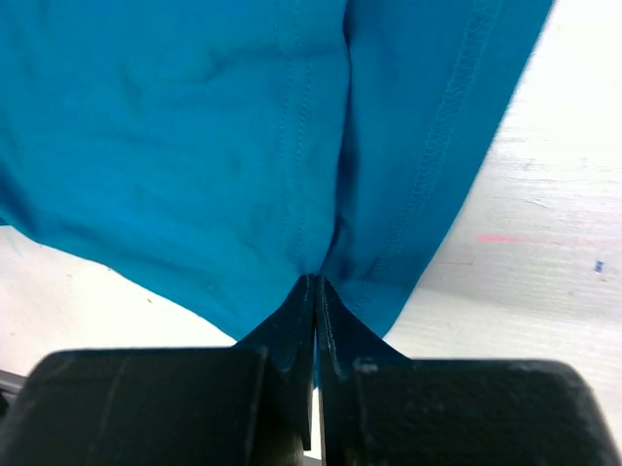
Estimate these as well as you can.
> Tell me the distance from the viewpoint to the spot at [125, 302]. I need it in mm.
Approximately 227 mm.
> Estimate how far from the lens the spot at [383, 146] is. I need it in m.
Approximately 0.130 m.
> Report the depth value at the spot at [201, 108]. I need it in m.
Approximately 0.146 m.
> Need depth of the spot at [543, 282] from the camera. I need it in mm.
Approximately 136 mm.
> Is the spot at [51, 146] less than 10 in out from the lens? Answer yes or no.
Yes.
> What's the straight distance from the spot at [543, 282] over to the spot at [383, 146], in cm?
Approximately 7.6 cm.
